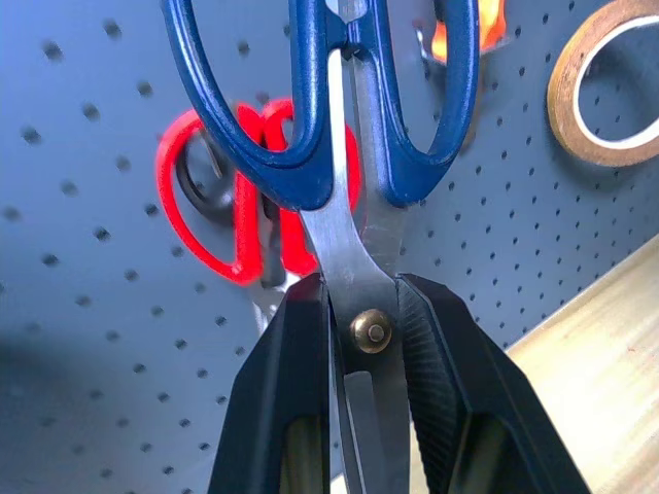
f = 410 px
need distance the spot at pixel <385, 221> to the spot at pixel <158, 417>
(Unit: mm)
~207 mm

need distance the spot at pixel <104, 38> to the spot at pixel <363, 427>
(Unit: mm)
~174 mm

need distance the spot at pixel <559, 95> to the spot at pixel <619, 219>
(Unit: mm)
~166 mm

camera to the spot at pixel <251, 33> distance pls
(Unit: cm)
~18.5 cm

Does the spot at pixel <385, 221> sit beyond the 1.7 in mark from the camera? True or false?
true

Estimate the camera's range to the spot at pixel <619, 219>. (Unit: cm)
~36.1 cm

